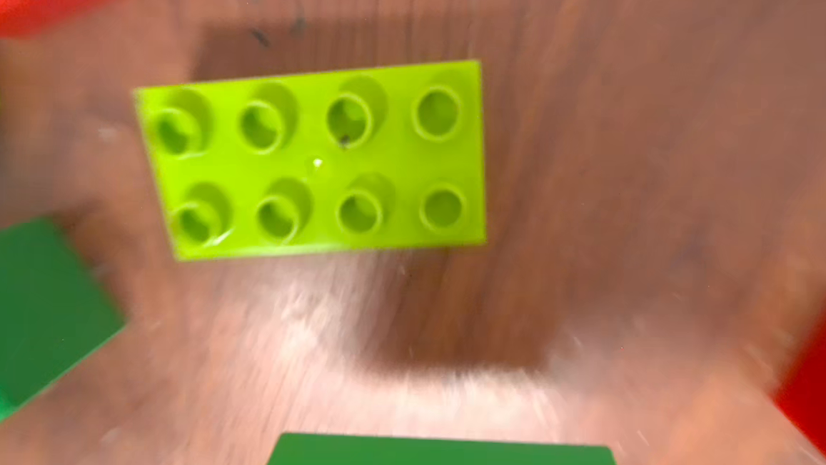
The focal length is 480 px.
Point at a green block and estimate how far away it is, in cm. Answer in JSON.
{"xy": [338, 158], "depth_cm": 9.1}
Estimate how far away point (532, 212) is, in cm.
11.4
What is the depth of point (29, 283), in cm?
10.4
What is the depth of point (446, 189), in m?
0.091
